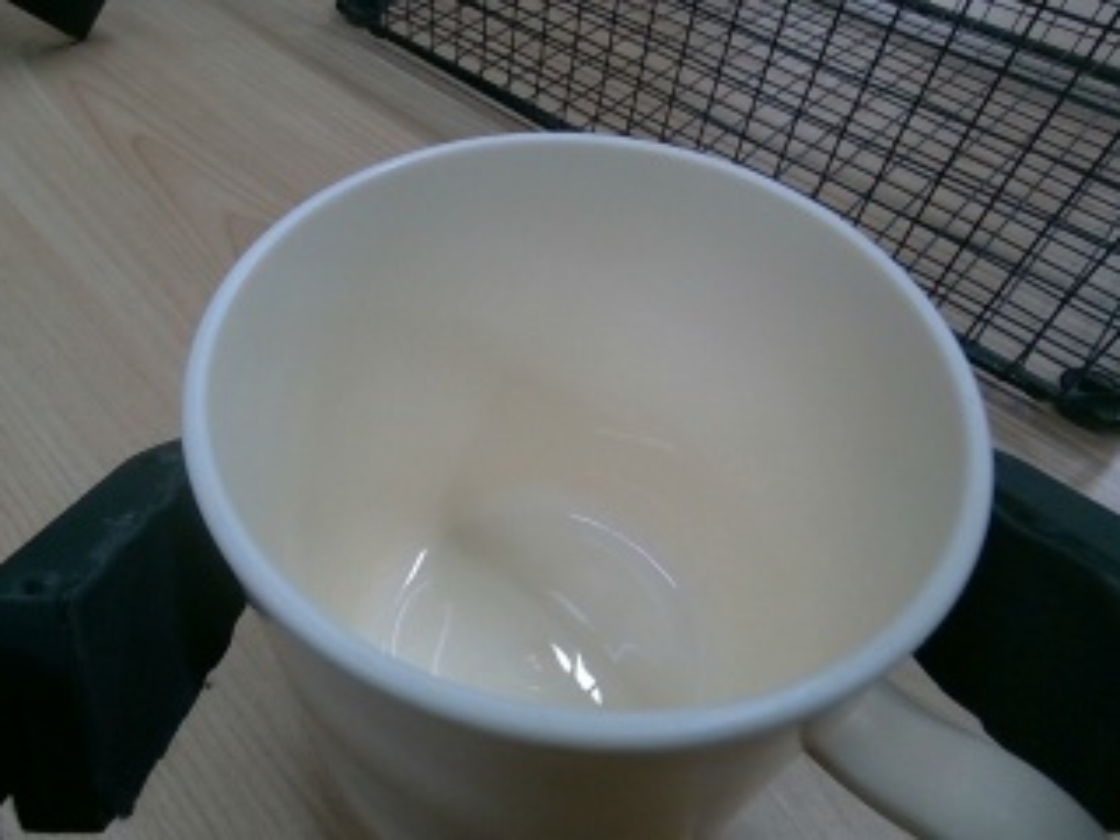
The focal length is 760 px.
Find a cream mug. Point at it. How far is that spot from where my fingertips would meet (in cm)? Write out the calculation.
Where the fingertips would meet: pixel (555, 463), depth ≈ 11.2 cm
Cream mug: pixel (586, 446), depth ≈ 13.2 cm
Forward = object depth - fingertip depth = 13.2 - 11.2 = 2.0 cm
Right of the fingertips ≈ 0.7 cm
Down from the fingertips ≈ -0.2 cm
Distance = √(forward² + right² + down²) = √(2.0² + 0.7² + (-0.2)²) = 2.1 cm
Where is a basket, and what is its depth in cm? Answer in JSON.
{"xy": [1009, 131], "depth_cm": 28.6}
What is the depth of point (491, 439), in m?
0.130
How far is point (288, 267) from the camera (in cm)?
8.4
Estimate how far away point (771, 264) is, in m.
0.093
